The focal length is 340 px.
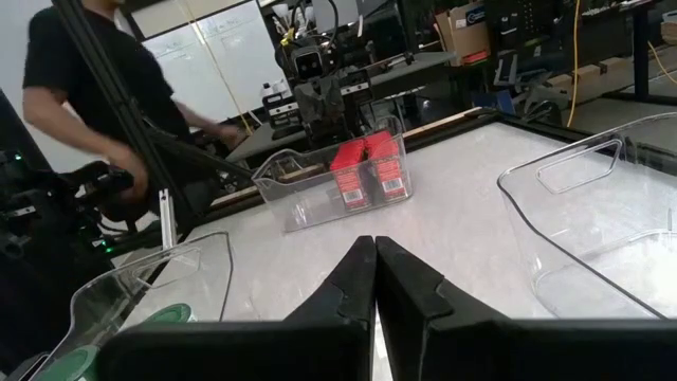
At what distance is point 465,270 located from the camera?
35.4cm

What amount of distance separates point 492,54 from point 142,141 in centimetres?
203.3

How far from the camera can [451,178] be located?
1.861 feet

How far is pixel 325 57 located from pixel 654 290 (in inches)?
20.21

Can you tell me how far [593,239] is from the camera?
33.3 cm

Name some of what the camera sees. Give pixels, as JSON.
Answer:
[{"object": "person", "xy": [66, 66]}]

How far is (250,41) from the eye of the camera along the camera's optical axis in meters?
3.16

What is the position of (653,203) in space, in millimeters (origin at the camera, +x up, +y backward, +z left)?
(-11, -351, -317)

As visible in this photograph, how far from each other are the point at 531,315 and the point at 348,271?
26.3 cm

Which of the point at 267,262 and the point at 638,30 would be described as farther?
the point at 638,30

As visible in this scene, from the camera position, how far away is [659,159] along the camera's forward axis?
399 millimetres

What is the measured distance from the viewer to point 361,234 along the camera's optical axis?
1.629 feet

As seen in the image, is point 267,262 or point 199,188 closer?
point 267,262

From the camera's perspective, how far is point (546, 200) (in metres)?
0.42

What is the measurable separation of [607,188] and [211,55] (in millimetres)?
3431

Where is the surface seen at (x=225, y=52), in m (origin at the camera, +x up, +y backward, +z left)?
(1.303, -3.175, 1.105)

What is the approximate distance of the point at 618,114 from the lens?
8.782ft

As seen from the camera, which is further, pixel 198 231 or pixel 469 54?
pixel 469 54
